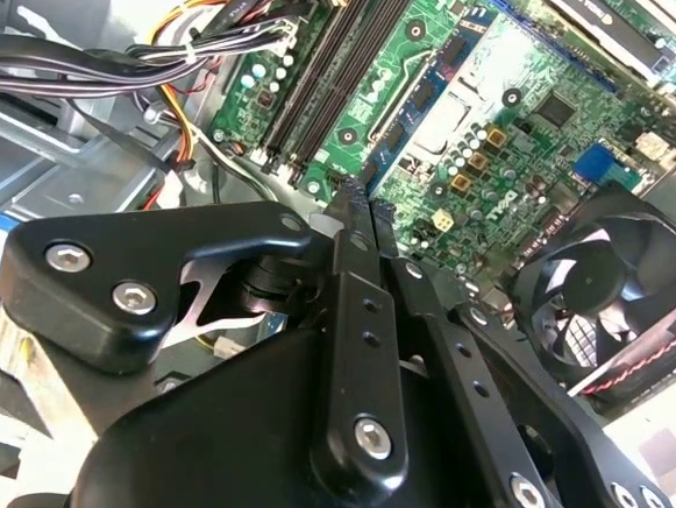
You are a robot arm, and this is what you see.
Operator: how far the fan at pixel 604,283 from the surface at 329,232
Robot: 0.176 meters
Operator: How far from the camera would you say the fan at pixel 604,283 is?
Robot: 0.240 meters
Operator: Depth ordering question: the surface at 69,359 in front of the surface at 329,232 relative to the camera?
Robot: Yes
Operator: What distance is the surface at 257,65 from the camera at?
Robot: 0.270 meters
